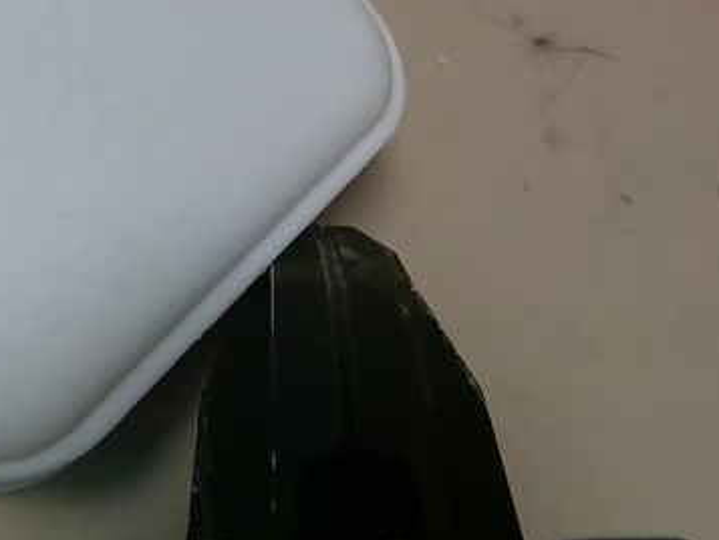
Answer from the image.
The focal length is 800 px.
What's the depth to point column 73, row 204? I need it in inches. About 3.6 inches.
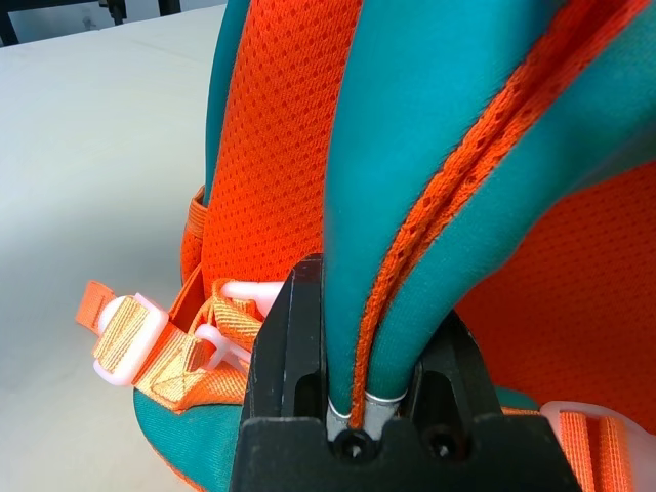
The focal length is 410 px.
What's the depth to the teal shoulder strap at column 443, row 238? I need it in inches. About 2.5 inches.
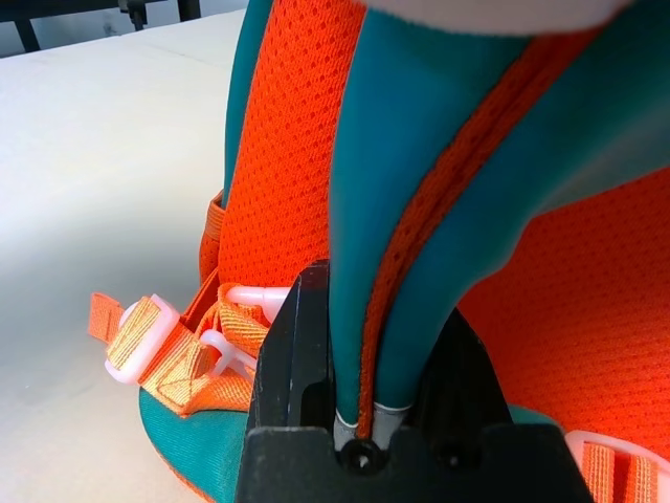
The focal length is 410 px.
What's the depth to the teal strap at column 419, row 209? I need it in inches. About 2.4 inches.
